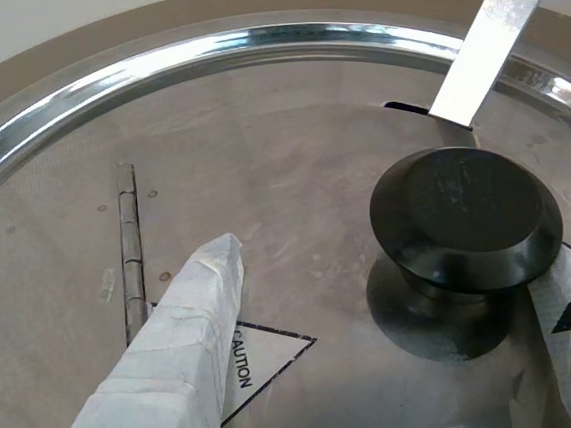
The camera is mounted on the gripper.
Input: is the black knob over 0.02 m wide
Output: yes
